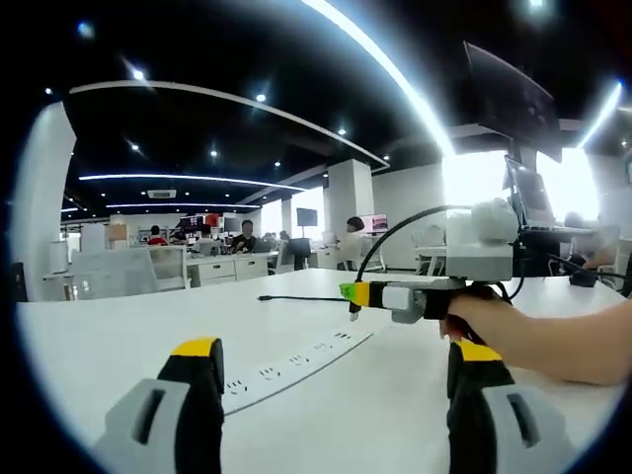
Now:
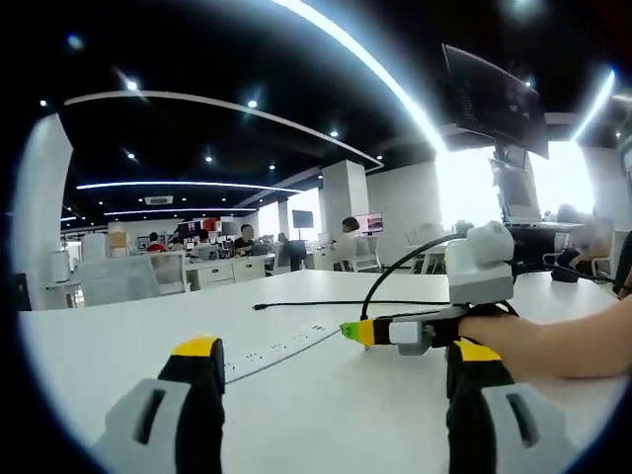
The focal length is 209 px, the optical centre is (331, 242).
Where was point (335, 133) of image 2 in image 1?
[342, 131]
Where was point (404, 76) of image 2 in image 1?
[414, 76]
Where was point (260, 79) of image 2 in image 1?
[267, 72]
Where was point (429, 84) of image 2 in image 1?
[438, 85]
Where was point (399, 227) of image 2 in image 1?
[404, 228]
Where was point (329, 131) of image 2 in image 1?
[336, 129]
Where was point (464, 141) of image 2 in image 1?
[472, 144]
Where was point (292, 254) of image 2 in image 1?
[296, 252]
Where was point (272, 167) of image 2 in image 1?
[277, 164]
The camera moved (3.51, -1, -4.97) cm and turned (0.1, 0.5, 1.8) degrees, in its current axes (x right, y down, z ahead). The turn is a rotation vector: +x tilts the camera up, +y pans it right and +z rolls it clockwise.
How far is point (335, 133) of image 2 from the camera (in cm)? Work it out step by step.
In image 1: (342, 131)
Lens distortion: too large to triangulate
Depth: about 343.5 cm
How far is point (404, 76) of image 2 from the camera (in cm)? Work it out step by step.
In image 1: (414, 76)
Lens distortion: too large to triangulate
Depth: about 191.3 cm
